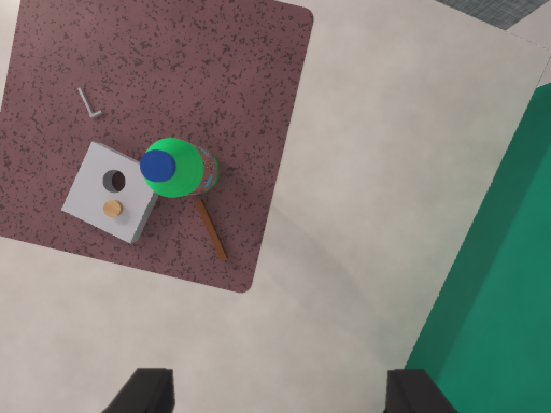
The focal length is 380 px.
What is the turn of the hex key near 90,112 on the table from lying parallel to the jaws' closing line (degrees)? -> approx. 66°
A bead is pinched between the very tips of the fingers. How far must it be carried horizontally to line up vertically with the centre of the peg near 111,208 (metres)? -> approx. 0.216 m
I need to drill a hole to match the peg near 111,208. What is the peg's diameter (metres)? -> approx. 0.021 m
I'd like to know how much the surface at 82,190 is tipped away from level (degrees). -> approx. 0°
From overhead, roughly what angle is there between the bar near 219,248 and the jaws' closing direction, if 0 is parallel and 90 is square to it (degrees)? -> approx. 67°
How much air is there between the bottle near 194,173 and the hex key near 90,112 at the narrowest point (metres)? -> approx. 0.111 m
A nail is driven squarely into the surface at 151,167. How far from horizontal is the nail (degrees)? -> approx. 90°
